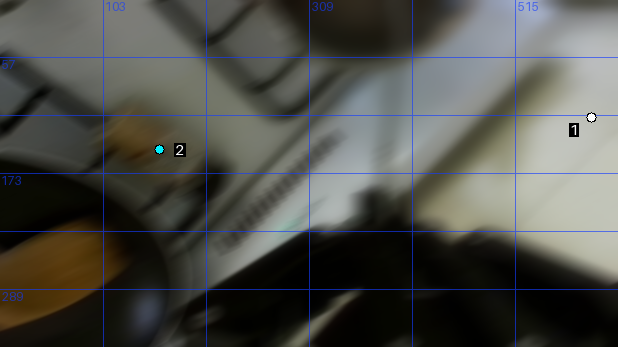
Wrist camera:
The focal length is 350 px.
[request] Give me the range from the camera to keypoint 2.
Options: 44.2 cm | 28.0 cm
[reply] 28.0 cm
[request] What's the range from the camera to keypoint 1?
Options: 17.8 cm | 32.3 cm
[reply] 32.3 cm
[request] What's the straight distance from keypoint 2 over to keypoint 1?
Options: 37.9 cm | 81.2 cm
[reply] 37.9 cm
